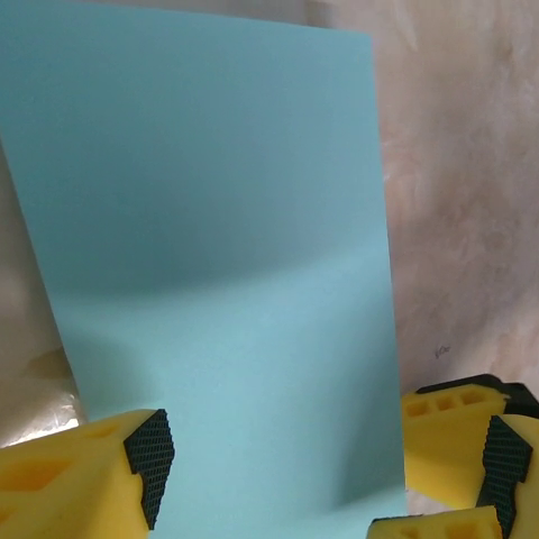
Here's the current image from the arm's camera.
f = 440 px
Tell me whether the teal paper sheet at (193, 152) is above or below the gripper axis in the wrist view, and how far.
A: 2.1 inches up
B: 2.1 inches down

A

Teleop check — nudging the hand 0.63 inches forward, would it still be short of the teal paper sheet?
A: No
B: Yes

B

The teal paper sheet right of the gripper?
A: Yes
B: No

B

